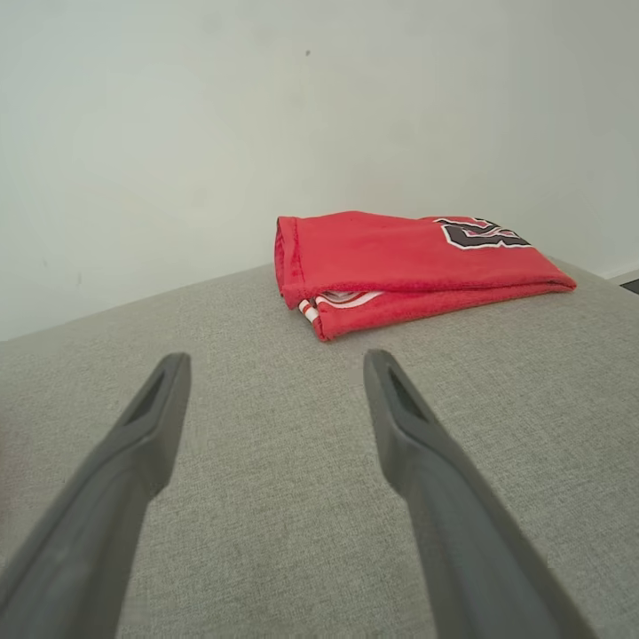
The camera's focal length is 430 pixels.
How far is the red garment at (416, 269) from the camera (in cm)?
34.3
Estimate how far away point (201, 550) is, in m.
0.202
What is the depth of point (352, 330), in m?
0.308
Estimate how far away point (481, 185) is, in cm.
67.2
